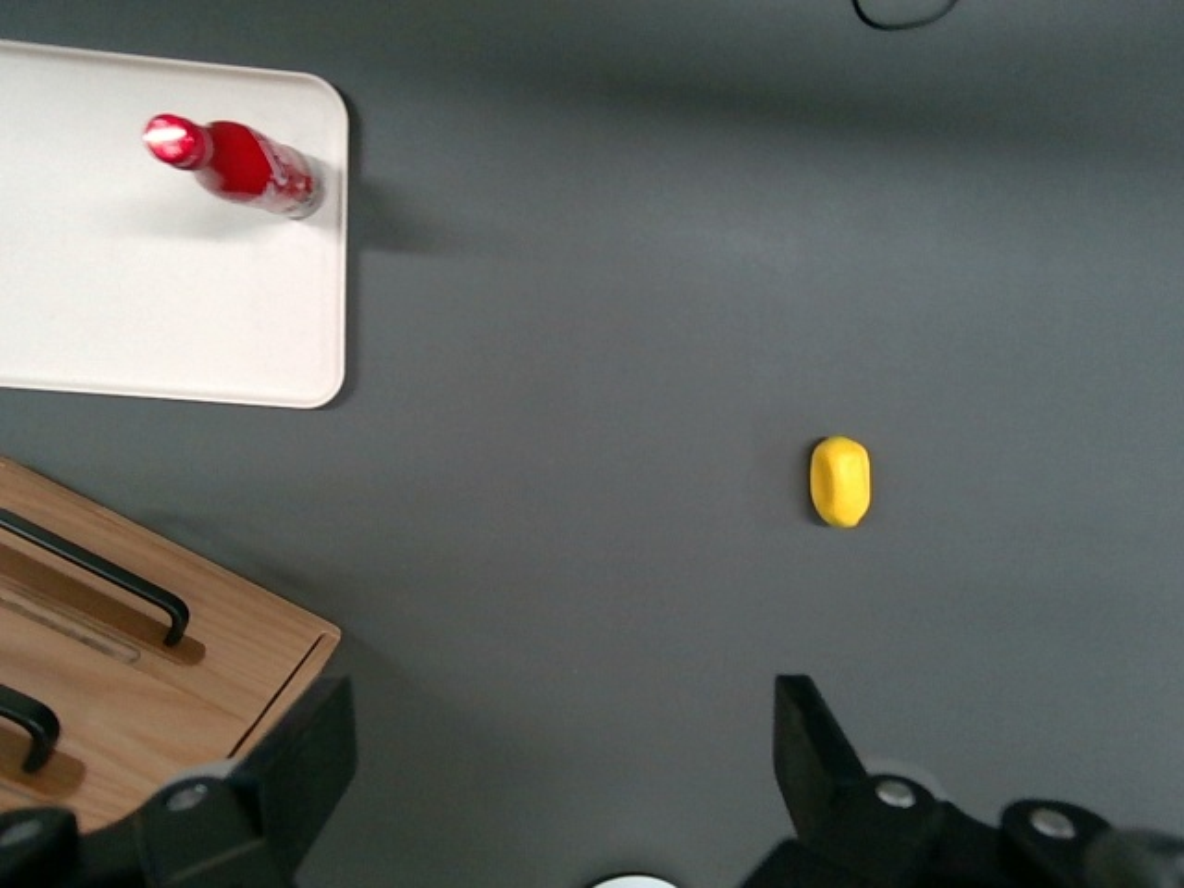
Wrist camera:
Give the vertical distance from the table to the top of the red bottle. roughly 18.0 cm
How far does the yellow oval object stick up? roughly 4.7 cm
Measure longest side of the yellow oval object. roughly 7.6 cm
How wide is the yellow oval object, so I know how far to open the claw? roughly 5.0 cm
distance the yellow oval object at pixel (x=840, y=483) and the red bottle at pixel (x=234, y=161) roughly 51.2 cm
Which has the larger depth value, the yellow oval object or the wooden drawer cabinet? the yellow oval object
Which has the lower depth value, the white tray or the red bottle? the red bottle
